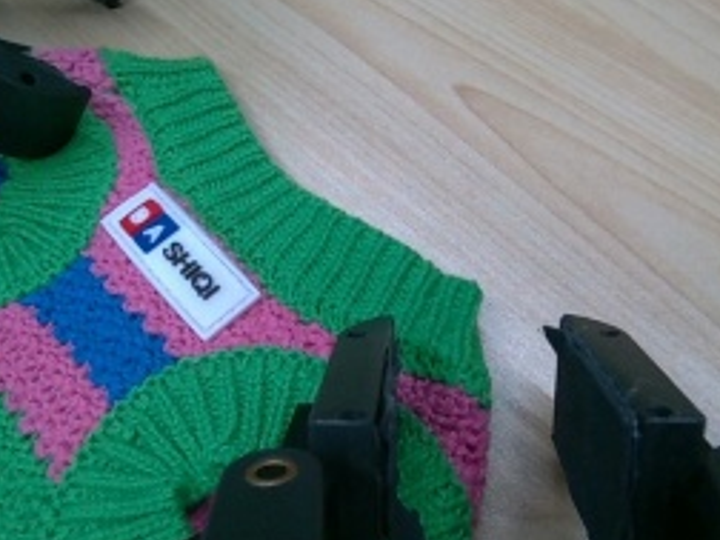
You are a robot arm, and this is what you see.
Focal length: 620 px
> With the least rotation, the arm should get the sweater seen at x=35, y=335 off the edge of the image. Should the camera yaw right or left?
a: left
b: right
b: right
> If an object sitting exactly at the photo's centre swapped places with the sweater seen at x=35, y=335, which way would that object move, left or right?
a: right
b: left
b: left
